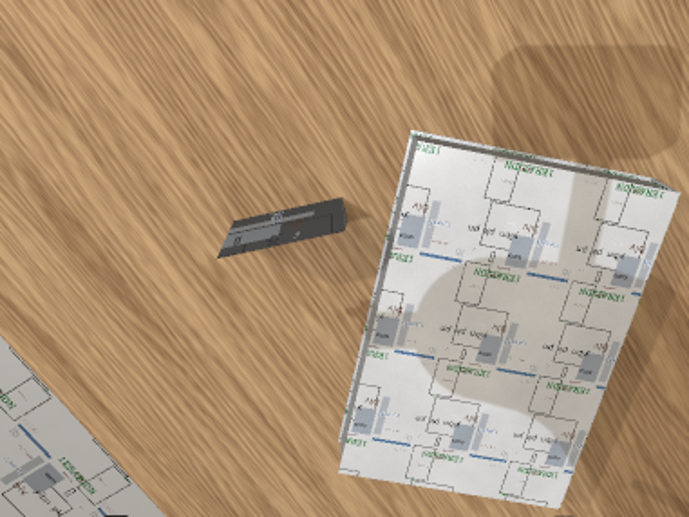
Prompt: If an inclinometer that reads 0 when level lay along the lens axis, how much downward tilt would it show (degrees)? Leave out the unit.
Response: 70

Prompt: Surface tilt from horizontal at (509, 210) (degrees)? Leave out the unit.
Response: 0

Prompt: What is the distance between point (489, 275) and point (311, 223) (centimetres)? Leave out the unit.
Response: 9.7

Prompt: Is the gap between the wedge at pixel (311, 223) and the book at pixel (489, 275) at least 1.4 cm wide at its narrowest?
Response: Yep.

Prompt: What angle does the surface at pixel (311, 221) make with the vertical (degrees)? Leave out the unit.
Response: 0

